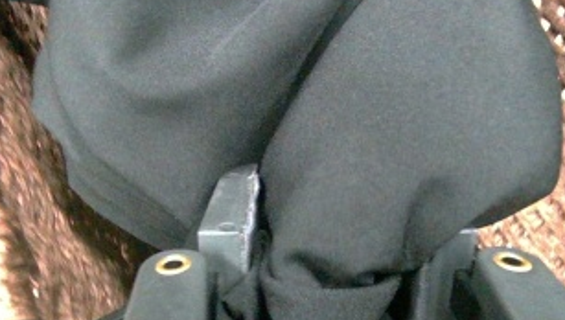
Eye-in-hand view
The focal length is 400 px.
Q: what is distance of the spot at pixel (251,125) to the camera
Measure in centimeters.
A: About 8.3cm from the camera.
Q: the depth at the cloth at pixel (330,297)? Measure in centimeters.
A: Somewhere near 7.0cm.
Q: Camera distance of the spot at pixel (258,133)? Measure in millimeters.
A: Around 85mm.
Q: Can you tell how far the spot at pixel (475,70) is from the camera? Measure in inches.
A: Roughly 2.7in from the viewpoint.
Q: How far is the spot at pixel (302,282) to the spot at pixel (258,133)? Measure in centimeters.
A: Somewhere around 3.2cm.
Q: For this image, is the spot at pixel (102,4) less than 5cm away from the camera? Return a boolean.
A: false
